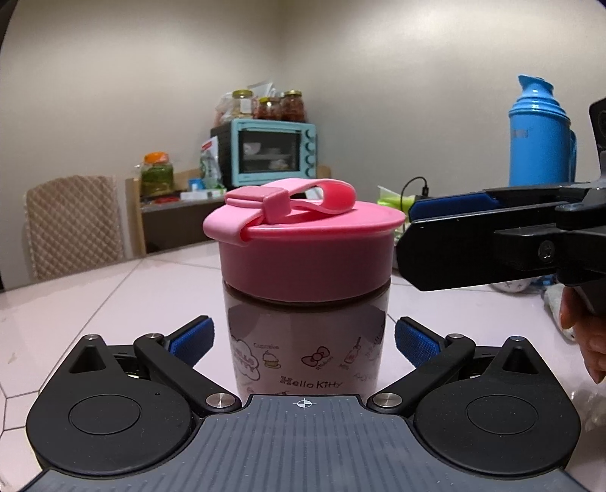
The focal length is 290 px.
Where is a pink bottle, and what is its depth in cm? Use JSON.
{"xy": [306, 268], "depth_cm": 9.8}
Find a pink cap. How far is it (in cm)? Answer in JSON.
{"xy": [283, 248], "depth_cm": 9.6}
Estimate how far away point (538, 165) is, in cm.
31.4
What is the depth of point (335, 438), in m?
0.049
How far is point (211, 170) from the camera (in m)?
1.122
